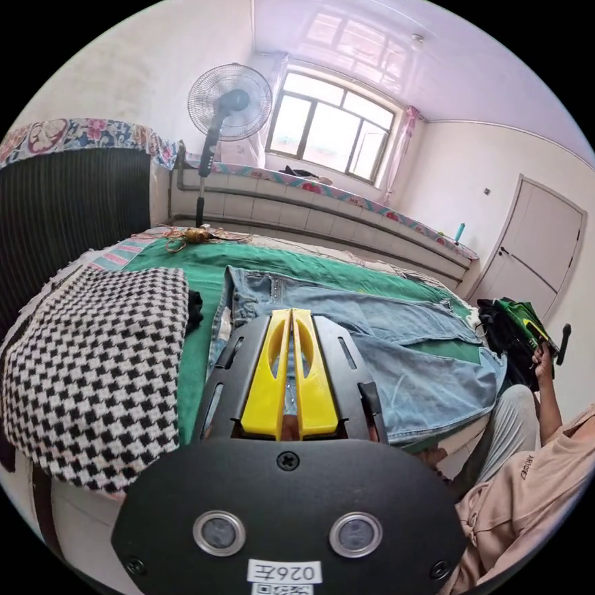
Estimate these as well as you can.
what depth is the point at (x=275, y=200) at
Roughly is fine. It's roughly 5 feet from the lens.
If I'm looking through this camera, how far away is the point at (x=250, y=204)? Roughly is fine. About 5 feet.
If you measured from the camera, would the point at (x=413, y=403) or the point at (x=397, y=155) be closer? The point at (x=413, y=403) is nearer.
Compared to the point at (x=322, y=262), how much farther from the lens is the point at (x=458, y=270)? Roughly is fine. Around 5 feet, I think.
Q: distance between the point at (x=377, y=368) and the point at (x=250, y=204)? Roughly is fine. The distance is about 5 feet.
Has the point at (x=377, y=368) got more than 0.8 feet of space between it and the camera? yep
